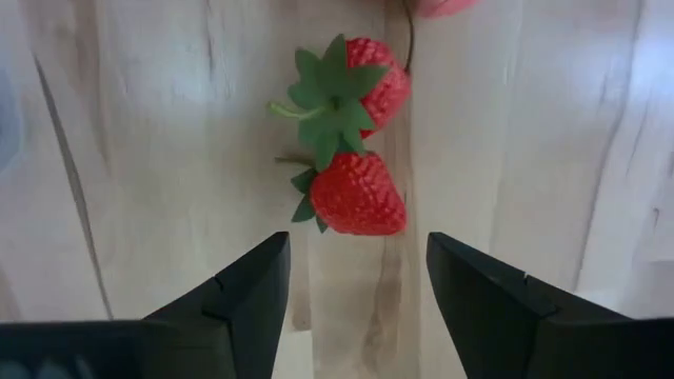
[request] What's the left/right, up/down, in/out move that gets the jaws onto the strawberry at (352, 200)?
[reply] 0.5 cm left, then 1.0 cm up, then 1.4 cm forward
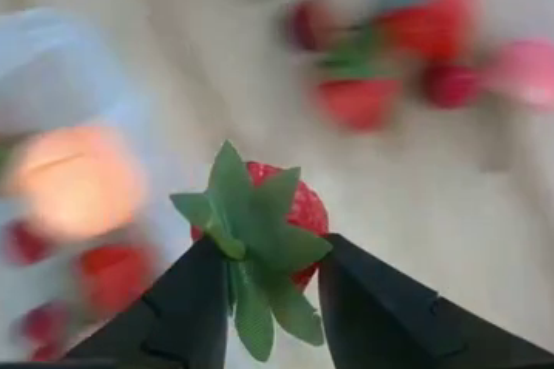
[request] What's the left/right, up/down, in/out move that gets the jaws onto the strawberry at (113, 267)?
[reply] 7.2 cm left, then 7.5 cm down, then 11.6 cm forward
